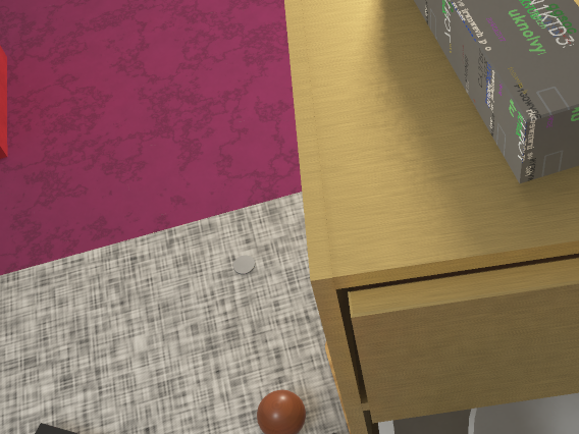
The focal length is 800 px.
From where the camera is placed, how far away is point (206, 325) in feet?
2.42

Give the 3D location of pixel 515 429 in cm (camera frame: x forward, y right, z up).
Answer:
(47.8, 13.8, -13.0)

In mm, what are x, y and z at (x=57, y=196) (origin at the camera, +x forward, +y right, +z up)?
(2023, -571, 52)

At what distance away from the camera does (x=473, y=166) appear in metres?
0.33

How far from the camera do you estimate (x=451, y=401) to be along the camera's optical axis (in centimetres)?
37.9

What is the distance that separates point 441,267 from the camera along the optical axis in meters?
0.31

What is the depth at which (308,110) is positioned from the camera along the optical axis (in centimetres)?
36.4

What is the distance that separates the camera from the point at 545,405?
0.49 meters

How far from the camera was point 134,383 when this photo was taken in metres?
0.71

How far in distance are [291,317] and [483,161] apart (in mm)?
420

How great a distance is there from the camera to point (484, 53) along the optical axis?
0.32m

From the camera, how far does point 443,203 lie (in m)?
0.32

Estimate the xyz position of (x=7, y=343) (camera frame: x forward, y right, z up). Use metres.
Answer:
(0.761, -0.260, -0.118)
